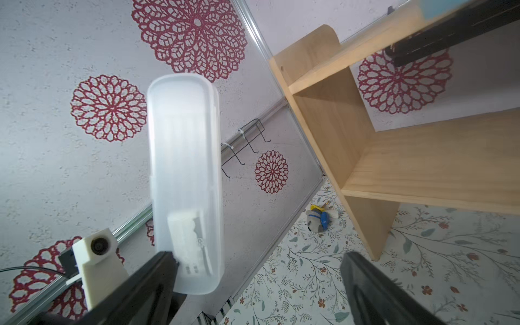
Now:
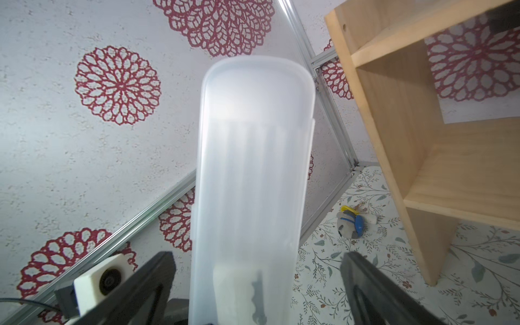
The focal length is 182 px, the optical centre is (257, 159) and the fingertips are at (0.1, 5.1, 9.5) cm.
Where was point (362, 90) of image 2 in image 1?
[299, 110]
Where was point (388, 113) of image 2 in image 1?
[323, 126]
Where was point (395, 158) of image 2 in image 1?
[331, 158]
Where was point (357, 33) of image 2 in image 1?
[292, 72]
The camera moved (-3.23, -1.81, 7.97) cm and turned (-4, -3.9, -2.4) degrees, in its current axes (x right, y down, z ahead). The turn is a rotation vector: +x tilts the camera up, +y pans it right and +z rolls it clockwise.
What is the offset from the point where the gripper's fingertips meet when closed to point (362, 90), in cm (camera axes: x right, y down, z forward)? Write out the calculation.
Same point in image 1: (299, 110)
Lens distortion: small
With the camera's turn undone = (299, 110) rotated by (4, 3.9, 2.4) degrees = (316, 97)
Disparity in x = 316 - 362 = -46 px
Pixels from centre = 316 - 257 = 59 px
Depth = (focal length × move right - pixels from centre × move ahead) / disparity = (182 × (-3.23) - 59 × 7.97) / (-46) = (-587.86 - 470.23) / (-46) = -1058.09 / (-46) = 23.0 cm
Right of the camera ≈ 13.3 cm
Down from the camera ≈ -8.1 cm
From the fingertips = (right, down, depth) - fingertips = (13.3, -8.1, 23.0) - (0.1, 5.1, 9.5) = (13.2, -13.2, 13.5) cm
If I closed now, would that point be between the fingertips? no
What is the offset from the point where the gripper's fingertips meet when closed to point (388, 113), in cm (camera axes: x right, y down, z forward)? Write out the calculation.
Same point in image 1: (323, 126)
Lens distortion: small
With the camera's turn undone = (323, 126) rotated by (4, 3.9, 2.4) degrees = (340, 115)
Disparity in x = 340 - 388 = -48 px
Pixels from centre = 340 - 257 = 83 px
Depth = (focal length × move right - pixels from centre × move ahead) / disparity = (182 × (-3.23) - 83 × 7.97) / (-48) = (-587.86 - 661.51) / (-48) = -1249.37 / (-48) = 26.0 cm
Right of the camera ≈ 18.8 cm
Down from the camera ≈ -6.1 cm
From the fingertips = (right, down, depth) - fingertips = (18.8, -6.1, 26.0) - (0.1, 5.1, 9.5) = (18.7, -11.2, 16.5) cm
If I closed now, would that point be between the fingertips? no
